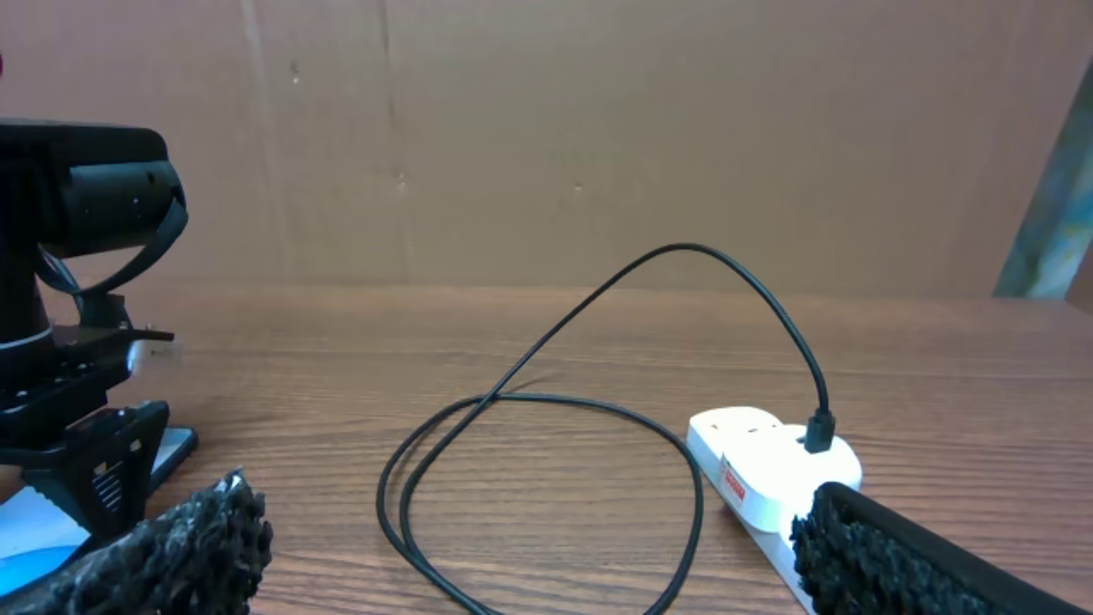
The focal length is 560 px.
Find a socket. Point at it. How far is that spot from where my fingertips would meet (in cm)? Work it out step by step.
Where the fingertips would meet: pixel (540, 508), depth ≈ 9.5 cm
Socket: pixel (762, 470), depth ≈ 29.1 cm
Forward = object depth - fingertip depth = 29.1 - 9.5 = 19.6 cm
Right of the fingertips ≈ 11.7 cm
Down from the fingertips ≈ 5.3 cm
Straight-line distance = √(forward² + right² + down²) = √(19.6² + 11.7² + 5.3²) = 23.4 cm
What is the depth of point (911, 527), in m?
0.07
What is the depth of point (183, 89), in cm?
56.9
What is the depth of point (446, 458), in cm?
37.3
